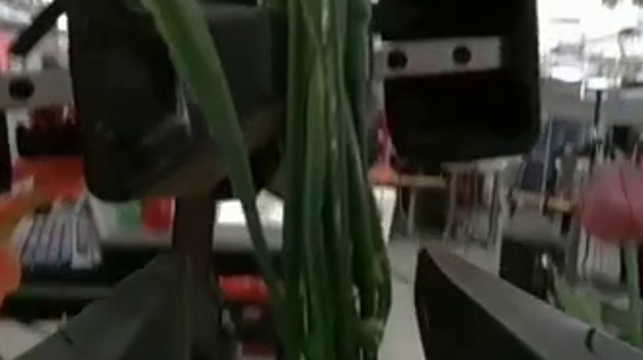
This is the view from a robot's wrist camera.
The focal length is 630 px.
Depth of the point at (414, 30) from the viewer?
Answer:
roughly 18.8 cm
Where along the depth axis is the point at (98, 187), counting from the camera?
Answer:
roughly 14.4 cm
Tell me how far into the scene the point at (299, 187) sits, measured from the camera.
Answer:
roughly 9.9 cm
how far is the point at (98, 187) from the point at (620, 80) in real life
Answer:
roughly 464.6 cm
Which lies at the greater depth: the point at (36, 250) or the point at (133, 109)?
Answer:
the point at (36, 250)
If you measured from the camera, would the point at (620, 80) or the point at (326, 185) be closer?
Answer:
the point at (326, 185)
